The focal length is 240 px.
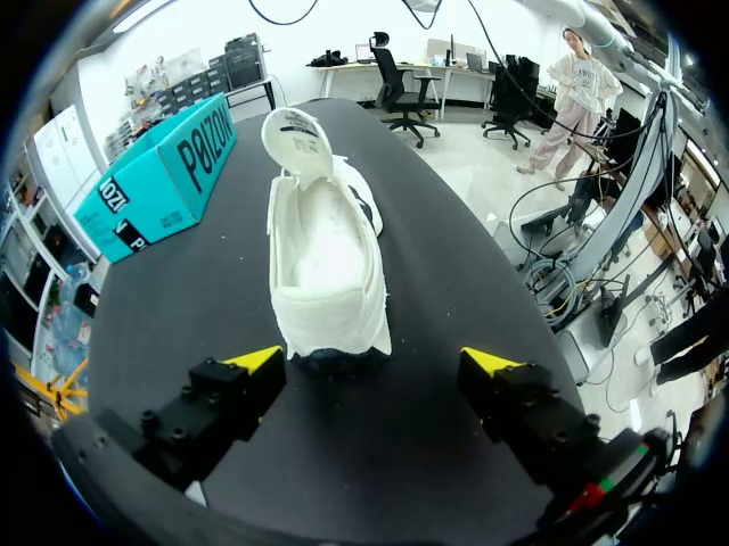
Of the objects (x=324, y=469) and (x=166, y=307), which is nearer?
(x=324, y=469)

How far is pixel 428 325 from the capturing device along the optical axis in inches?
8.70

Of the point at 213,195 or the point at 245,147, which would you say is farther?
the point at 245,147

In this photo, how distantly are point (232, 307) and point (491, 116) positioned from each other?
4.094 meters

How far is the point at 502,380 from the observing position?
6.9cm

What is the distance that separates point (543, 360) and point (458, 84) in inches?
146.59

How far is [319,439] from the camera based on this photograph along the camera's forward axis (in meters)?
0.161

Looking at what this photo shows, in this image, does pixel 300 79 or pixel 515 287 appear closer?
pixel 515 287

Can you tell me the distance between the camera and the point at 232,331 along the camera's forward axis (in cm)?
21.9

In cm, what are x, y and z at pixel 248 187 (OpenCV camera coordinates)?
(-21.3, -14.4, 37.2)

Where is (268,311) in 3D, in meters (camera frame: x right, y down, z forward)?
(-0.105, 0.045, 0.233)

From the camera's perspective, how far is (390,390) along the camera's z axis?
7.37 inches

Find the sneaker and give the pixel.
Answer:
[327, 267]

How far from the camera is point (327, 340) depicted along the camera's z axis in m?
0.132

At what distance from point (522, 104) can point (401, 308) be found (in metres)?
2.611

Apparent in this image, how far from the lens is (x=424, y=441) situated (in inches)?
6.22

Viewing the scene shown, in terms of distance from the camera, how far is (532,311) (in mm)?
222

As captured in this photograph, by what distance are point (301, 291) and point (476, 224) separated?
26.6 centimetres
